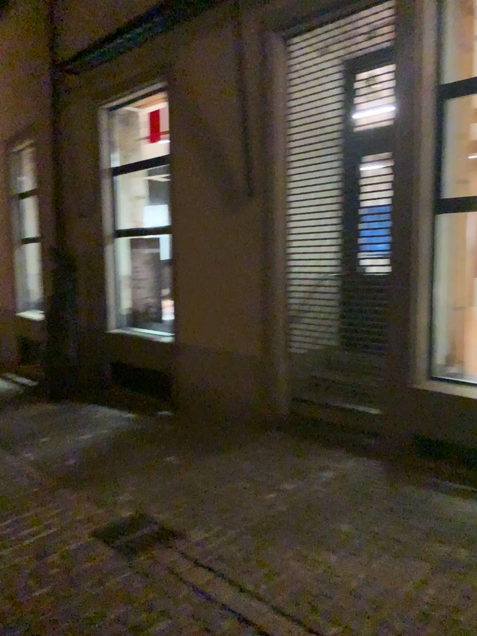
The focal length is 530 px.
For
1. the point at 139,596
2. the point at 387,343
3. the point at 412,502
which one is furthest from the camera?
the point at 387,343

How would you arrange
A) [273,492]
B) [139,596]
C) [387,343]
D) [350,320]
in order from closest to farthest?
[139,596]
[273,492]
[387,343]
[350,320]

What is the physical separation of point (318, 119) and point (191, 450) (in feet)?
10.3

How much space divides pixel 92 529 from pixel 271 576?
1.31 metres

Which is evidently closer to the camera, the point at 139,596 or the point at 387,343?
the point at 139,596

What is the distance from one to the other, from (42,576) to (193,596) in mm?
906

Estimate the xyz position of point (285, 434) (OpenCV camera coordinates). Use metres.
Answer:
(0.45, 1.16, 4.97)

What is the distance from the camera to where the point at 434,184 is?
403 centimetres

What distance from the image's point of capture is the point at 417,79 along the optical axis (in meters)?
4.20

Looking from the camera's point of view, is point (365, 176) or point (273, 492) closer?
point (273, 492)

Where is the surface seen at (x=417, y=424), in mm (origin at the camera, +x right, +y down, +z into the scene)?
(1441, 911, 4242)

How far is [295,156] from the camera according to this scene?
4.85 meters

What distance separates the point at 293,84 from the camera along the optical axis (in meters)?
4.80

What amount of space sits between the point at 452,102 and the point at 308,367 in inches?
98.8

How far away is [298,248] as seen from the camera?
4910 mm

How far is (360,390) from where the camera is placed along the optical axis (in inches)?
185

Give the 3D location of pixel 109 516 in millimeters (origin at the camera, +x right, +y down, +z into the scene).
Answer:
(-878, 1410, 3631)

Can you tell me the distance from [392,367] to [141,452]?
7.68 feet

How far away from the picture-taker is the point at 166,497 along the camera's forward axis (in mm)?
3871

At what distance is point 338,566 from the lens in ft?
9.34

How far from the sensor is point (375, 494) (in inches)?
144

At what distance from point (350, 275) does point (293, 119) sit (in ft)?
5.04

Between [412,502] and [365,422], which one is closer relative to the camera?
[412,502]
